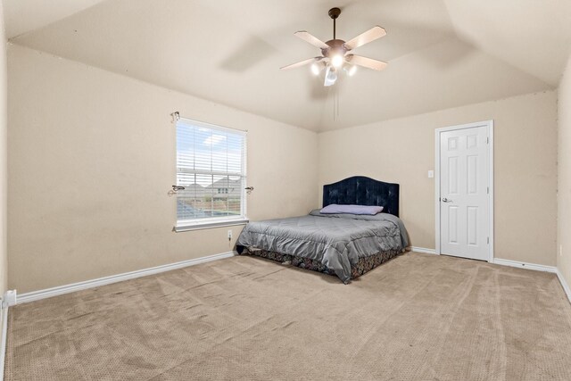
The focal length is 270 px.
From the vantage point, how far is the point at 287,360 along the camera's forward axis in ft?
5.40

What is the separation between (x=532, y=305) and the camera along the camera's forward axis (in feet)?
7.81

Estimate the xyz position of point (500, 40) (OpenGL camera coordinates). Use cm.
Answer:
(217, 151, -277)

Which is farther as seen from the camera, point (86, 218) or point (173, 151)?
point (173, 151)

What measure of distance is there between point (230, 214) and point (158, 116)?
1.72 meters

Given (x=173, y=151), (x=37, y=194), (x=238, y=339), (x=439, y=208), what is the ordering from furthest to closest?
(x=439, y=208) > (x=173, y=151) > (x=37, y=194) > (x=238, y=339)

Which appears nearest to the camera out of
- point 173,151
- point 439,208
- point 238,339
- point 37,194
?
point 238,339

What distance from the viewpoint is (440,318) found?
2.17 metres

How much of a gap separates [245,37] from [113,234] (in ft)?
8.73

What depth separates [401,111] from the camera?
14.8 ft

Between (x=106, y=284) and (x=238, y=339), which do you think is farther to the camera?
(x=106, y=284)

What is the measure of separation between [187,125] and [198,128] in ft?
0.52

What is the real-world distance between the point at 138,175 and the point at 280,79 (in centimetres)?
234

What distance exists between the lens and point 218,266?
11.9ft

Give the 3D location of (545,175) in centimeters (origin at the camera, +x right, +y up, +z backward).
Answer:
(324, 19, -341)

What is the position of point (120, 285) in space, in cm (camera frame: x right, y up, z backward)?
(-175, -100, -291)

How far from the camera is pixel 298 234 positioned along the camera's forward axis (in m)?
3.48

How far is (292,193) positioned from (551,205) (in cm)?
364

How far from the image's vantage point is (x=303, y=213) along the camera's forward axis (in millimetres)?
5469

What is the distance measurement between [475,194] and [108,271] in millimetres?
4786

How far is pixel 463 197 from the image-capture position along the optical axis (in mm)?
4012

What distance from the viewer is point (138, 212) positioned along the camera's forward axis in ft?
10.5
